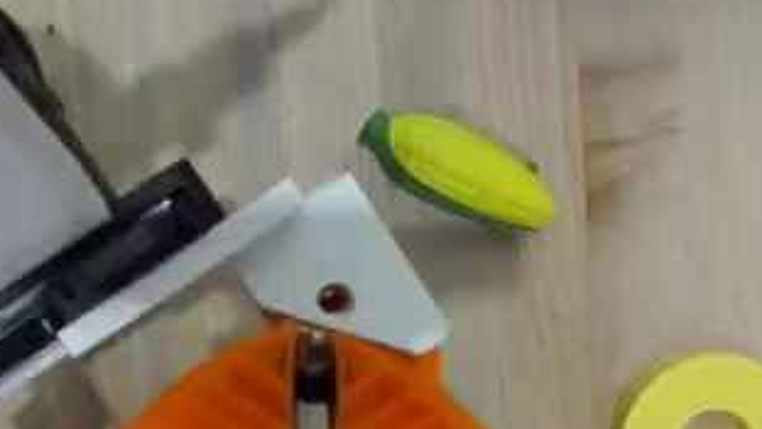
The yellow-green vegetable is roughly 0.035 m across.
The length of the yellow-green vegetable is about 0.091 m.
